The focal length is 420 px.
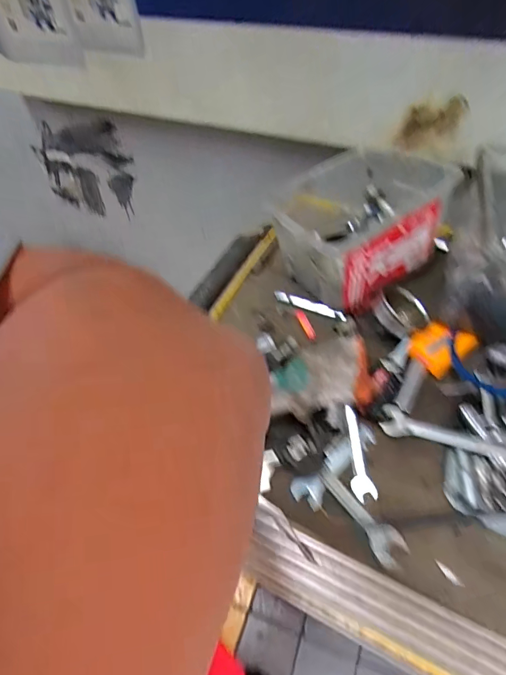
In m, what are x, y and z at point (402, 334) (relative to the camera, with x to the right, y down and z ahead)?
(0.170, -0.004, 0.473)

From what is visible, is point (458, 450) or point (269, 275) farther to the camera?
point (269, 275)

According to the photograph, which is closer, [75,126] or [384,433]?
[384,433]

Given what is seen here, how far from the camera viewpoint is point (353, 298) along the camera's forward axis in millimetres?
494

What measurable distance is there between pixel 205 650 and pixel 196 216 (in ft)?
3.866

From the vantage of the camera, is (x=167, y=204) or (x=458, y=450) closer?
(x=458, y=450)

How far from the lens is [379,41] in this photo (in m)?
0.584

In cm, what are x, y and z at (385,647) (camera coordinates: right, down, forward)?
(25.4, 59.7, 80.0)

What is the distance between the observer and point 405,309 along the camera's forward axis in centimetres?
51.8

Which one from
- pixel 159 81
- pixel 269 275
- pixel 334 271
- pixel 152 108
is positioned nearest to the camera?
pixel 334 271

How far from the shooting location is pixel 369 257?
468 millimetres

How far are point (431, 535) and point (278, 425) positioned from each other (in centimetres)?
17.0

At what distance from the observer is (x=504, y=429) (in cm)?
39.2

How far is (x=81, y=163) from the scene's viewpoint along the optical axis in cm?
109.8

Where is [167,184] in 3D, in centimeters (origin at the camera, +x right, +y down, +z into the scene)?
(-21.6, -38.8, 105.4)

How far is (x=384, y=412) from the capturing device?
42.8 centimetres

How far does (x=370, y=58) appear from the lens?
617mm

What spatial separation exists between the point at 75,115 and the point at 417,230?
821 mm

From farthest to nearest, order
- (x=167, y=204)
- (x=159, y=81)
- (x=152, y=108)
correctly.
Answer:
1. (x=167, y=204)
2. (x=152, y=108)
3. (x=159, y=81)

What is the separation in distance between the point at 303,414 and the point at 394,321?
0.541 feet

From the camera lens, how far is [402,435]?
1.378 ft

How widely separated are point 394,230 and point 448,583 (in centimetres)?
34.8

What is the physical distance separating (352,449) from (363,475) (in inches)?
1.04
